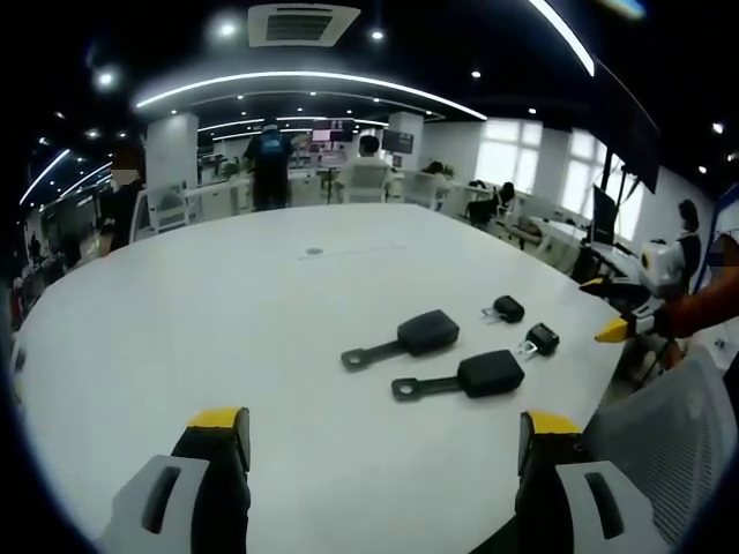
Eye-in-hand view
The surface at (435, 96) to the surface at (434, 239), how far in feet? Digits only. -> 17.2
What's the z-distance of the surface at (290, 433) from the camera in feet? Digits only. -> 0.6
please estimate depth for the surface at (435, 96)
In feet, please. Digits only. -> 12.6
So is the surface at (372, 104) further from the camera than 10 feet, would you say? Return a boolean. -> True
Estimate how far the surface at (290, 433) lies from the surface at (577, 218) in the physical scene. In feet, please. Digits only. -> 14.6
